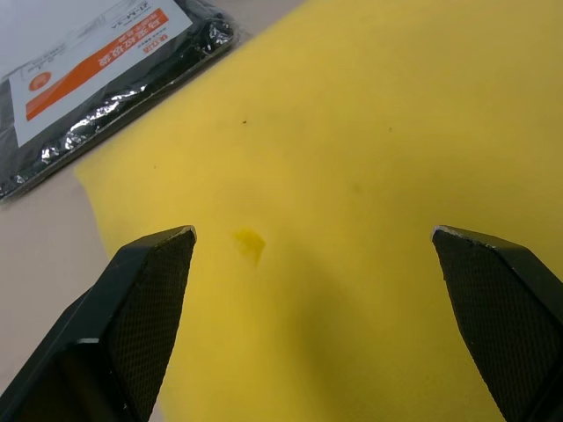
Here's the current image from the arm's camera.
### Please tell me the depth of the black packet near 78,78 as seen from the camera. Report lengths in cm. Tell me briefly.
28.5 cm.

### does pixel 518,287 exceed 9.3 cm in distance from the camera
Answer yes or no.
no

### what is distance of pixel 62,151 to the camera
Report lengths in cm. Tell me briefly.
The depth is 25.5 cm.

### The black packet near 78,78 and pixel 62,151: distance (cm)? Tell me briefly.
~7.3 cm

### Seen from the camera, which is farther off, pixel 531,403 or pixel 109,40? Tell me briefly.
I think pixel 109,40.

### Work out how much farther pixel 176,94 lies from the camera than pixel 113,390 does. Report lengths in cm. Tell me briefly.
By about 19.3 cm.

### the camera and pixel 135,43 less than 20 cm apart? Answer yes or no.
no

### how far apart pixel 176,94 and pixel 113,390
Report lengths in cm. Tell me briefly.
Approximately 23.0 cm.

